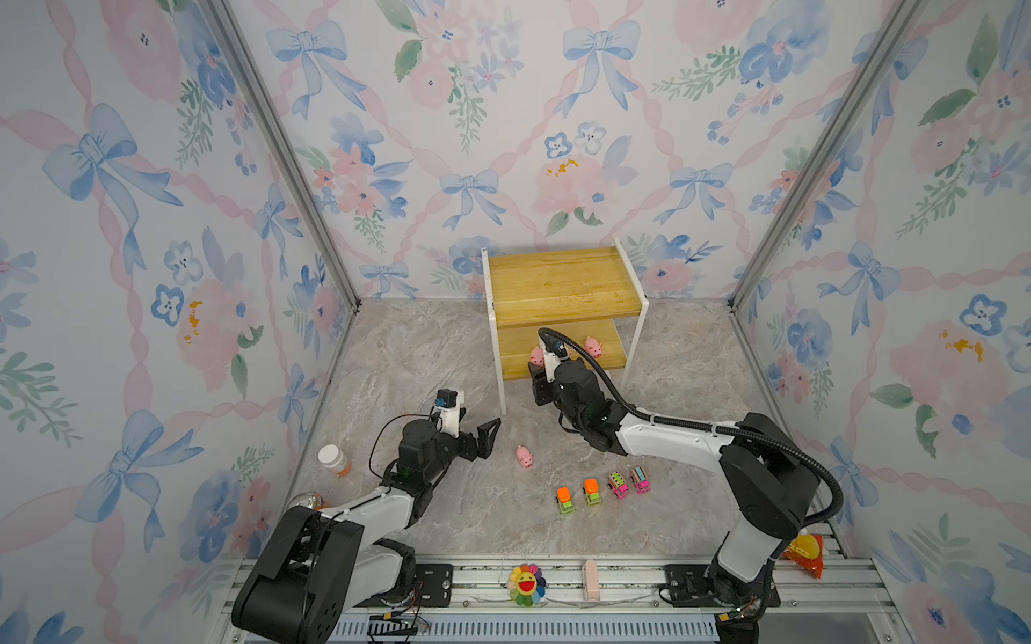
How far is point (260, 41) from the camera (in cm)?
74.7
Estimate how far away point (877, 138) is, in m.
0.777
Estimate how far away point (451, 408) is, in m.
0.763
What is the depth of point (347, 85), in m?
0.806
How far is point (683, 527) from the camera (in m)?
0.823
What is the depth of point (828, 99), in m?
0.823
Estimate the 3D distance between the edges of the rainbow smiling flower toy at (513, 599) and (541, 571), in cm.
6.9
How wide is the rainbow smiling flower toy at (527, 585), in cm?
7.3
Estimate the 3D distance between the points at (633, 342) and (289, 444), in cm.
82.5
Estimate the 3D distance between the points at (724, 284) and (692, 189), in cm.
36.7
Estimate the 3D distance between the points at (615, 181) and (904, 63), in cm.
53.4
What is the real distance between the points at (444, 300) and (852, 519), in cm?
112.1
